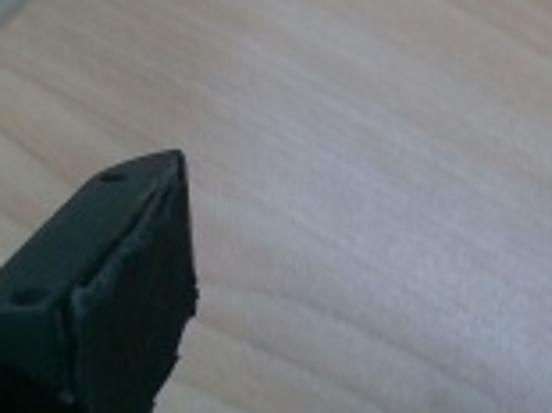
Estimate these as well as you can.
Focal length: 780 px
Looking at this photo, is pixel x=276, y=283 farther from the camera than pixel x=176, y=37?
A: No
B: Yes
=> A: No
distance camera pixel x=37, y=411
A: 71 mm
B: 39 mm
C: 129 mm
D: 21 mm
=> A: 71 mm
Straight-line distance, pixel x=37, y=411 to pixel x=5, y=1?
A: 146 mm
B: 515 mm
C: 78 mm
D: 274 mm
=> A: 146 mm
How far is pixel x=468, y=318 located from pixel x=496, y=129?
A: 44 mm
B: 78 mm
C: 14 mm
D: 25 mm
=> A: 44 mm
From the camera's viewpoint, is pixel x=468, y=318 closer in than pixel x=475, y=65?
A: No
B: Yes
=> B: Yes
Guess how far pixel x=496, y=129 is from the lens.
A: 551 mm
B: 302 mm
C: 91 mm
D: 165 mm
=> D: 165 mm
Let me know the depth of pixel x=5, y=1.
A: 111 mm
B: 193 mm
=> B: 193 mm
